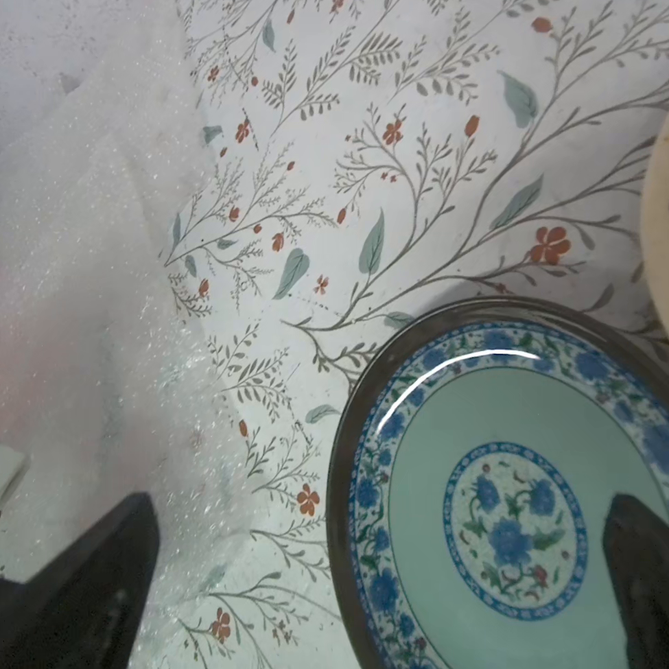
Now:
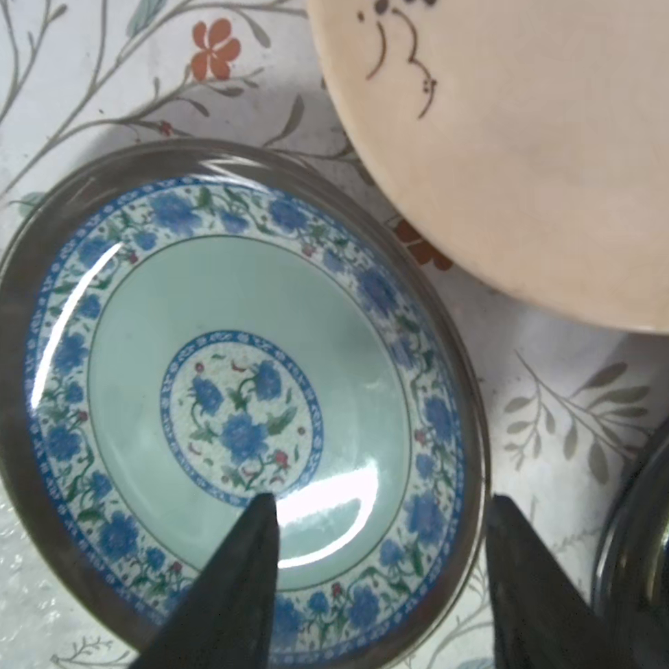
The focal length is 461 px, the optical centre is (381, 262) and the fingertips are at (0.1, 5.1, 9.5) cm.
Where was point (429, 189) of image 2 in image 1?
out of view
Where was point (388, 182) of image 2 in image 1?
out of view
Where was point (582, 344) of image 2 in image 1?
out of view
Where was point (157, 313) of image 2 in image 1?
[464, 415]
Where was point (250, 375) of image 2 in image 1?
[528, 488]
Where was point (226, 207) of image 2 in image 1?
[541, 350]
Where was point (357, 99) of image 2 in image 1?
out of view
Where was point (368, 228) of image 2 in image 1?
[666, 390]
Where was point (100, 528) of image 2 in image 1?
[372, 576]
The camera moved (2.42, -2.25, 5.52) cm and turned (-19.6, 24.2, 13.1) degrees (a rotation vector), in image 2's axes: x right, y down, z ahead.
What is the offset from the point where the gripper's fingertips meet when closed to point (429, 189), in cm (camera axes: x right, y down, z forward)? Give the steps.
In image 1: out of view, so can't triangulate
Depth by eye: about 10.7 cm
Right of the camera = (x - centre x) * depth / focal length = (429 - 381) * 10.7 / 461 = 1.1 cm
Down from the camera = (y - centre y) * depth / focal length = (189 - 262) * 10.7 / 461 = -1.7 cm
From the fingertips = (right, down, depth) - fingertips = (1.1, -1.7, 10.7) - (0.1, 5.1, 9.5) = (1.0, -6.8, 1.2) cm
If I closed now, would that point be between the fingertips? no
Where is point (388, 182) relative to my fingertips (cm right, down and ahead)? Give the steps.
In image 1: out of view, so can't triangulate
Depth by eye: about 10.4 cm
Right of the camera = (x - centre x) * depth / focal length = (388 - 381) * 10.4 / 461 = 0.2 cm
Down from the camera = (y - centre y) * depth / focal length = (182 - 262) * 10.4 / 461 = -1.8 cm
From the fingertips = (right, down, depth) - fingertips = (0.2, -1.8, 10.4) - (0.1, 5.1, 9.5) = (0.1, -6.9, 0.9) cm
If I closed now, would that point be between the fingertips? no
